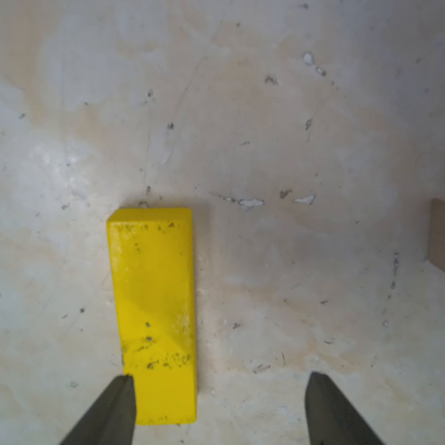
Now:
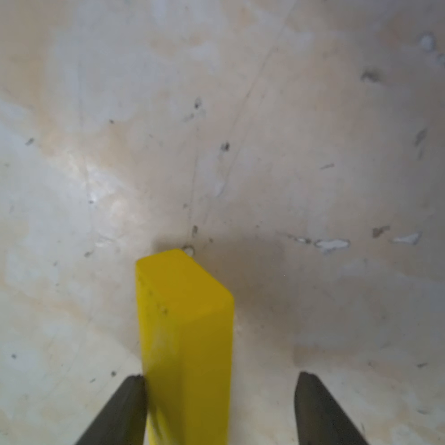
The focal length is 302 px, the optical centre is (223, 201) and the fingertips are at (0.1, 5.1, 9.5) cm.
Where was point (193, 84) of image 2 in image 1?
[147, 79]
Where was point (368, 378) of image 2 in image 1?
[284, 313]
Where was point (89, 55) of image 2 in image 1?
[70, 54]
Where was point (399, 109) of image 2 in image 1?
[292, 103]
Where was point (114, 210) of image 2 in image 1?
[86, 172]
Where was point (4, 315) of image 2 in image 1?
out of view
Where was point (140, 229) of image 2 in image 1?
[106, 187]
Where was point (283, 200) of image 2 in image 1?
[214, 168]
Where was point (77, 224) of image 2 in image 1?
[56, 182]
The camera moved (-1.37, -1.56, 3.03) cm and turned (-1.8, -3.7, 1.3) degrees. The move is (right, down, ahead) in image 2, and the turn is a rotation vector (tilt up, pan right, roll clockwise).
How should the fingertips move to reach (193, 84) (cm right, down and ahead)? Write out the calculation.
In image 1: (147, 79)
Lens distortion: small
With the camera's turn undone = (147, 79) rotated by (1.8, 3.7, -1.3) degrees = (164, 71)
Parallax in x = 164 − 193 = -29 px
Pixels from centre = 164 − 223 = -59 px
Depth = (focal length × move right − pixels from centre × move ahead) / parallax = (302 × (-1.37) − (-59) × 3.03) / (-29) = (-413.74 − (-178.77)) / (-29) = -234.97 / (-29) = 8.1 cm
Right of the camera ≈ -0.8 cm
Down from the camera ≈ -2.9 cm
Offset = (right, down, depth) − fingertips = (-0.8, -2.9, 8.1) − (0.1, 5.1, 9.5) = (-0.9, -8.0, -1.4) cm
Between the fingers? no
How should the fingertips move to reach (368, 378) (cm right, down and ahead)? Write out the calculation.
In image 1: (284, 313)
Lens distortion: small
With the camera's turn undone = (284, 313) rotated by (1.8, 3.7, -1.3) degrees = (306, 302)
Parallax in y = 302 − 378 = -76 px
Pixels from centre = 302 − 201 = 101 px
Depth = (focal length × move down − pixels from centre × move ahead) / parallax = (302 × (-1.56) − 101 × 3.03) / (-76) = (-471.12 − 306.03) / (-76) = -777.15 / (-76) = 10.2 cm
Right of the camera ≈ 4.9 cm
Down from the camera ≈ 5.6 cm
Offset = (right, down, depth) − fingertips = (4.9, 5.6, 10.2) − (0.1, 5.1, 9.5) = (4.8, 0.5, 0.7) cm
Between the fingers? maybe
